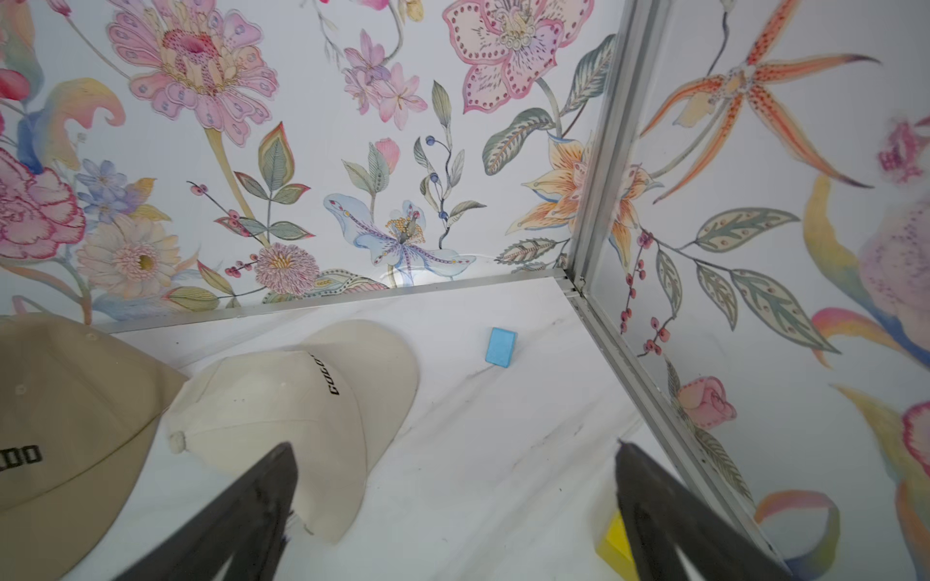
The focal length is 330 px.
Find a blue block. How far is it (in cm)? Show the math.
Position in the image: (502, 342)
Edge pixels: (496, 364), (505, 330)
Size in the image = sqrt((505 - 496)^2 + (364 - 330)^2) = 35 px
Real size ≈ 4.0 cm
Depth = focal length * real size / size in the image = 330 * 4.0 / 35 = 37.7 cm
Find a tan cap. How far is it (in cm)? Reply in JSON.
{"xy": [85, 392], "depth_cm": 30.6}
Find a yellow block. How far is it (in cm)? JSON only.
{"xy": [615, 551], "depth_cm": 23.7}
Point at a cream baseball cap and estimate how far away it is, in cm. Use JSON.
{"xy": [324, 396], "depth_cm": 29.0}
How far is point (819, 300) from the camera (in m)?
0.252
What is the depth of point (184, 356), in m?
0.405
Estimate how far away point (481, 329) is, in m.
0.435
